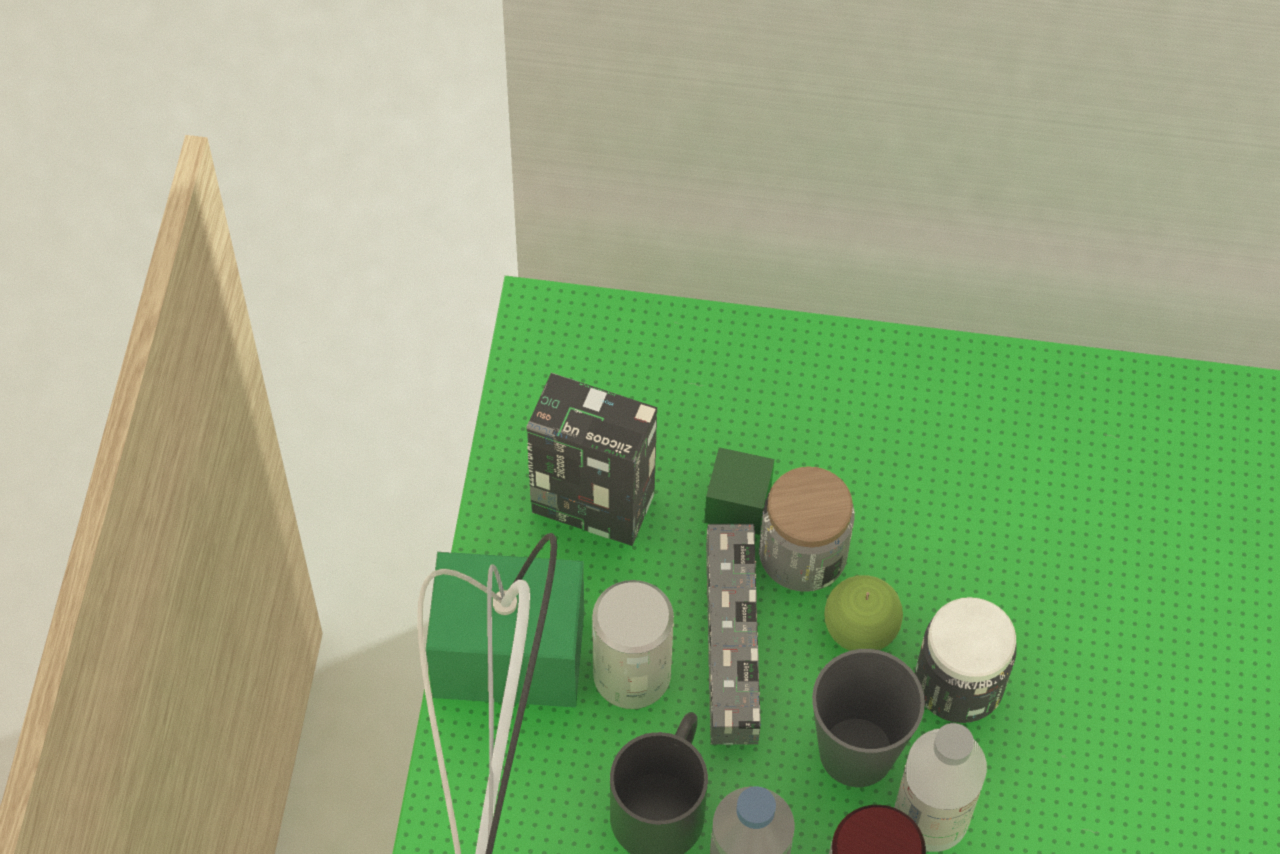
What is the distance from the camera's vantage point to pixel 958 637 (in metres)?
2.101

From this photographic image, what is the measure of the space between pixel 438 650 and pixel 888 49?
63.8 cm

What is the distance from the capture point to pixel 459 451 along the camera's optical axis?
130.68 inches

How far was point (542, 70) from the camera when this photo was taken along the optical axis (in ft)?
7.494

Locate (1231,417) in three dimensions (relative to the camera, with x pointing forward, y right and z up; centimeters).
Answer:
(231.8, 53.5, 0.9)

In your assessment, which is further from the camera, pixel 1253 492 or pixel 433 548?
pixel 433 548

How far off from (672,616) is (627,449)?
0.144 metres

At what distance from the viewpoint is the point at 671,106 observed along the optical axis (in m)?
2.304

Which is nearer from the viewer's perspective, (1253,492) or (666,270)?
(1253,492)

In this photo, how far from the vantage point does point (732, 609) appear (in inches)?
85.62

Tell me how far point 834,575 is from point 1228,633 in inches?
13.53

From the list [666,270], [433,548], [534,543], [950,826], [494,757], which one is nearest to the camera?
[494,757]

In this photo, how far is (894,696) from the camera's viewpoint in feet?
6.932

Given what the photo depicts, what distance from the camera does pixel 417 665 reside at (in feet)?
10.404

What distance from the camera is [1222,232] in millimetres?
2356

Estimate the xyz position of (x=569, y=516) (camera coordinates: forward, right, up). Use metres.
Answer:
(2.241, -0.062, -0.078)

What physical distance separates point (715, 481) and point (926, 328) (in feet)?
0.912

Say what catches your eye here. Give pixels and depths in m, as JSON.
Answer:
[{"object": "jar", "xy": [806, 529], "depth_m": 2.148}, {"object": "mug", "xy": [659, 792], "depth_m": 2.132}]
